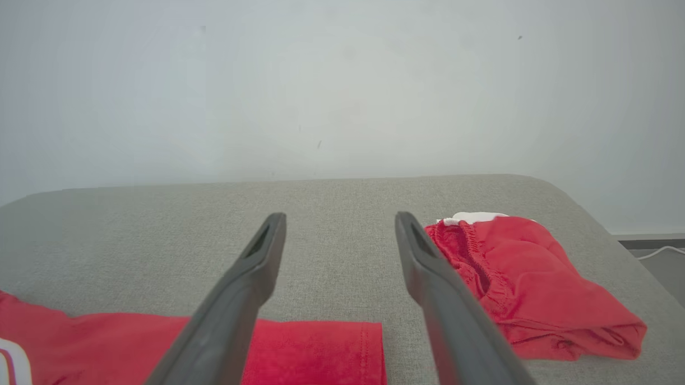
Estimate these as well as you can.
How far is pixel (540, 289) located from pixel (82, 280)? I need it in centimeters.
=> 48.1
Based on this photo, what's the distance between pixel (45, 65) and pixel (308, 182)? I need it in centimeters.
=> 60.8
Say the depth of pixel (540, 289). I need it in centimeters.
=> 22.8
Is it the case that pixel (547, 353) is closer to the camera than pixel (308, 182)?
=> yes
Give me the range from the camera to pixel (471, 27). I need it in centimeters.
=> 47.5
What's the depth of pixel (45, 65) in this frame? I need it in centimeters.
=> 54.0
Camera-to-pixel (82, 280) range? I need it in centimeters.
=> 31.7
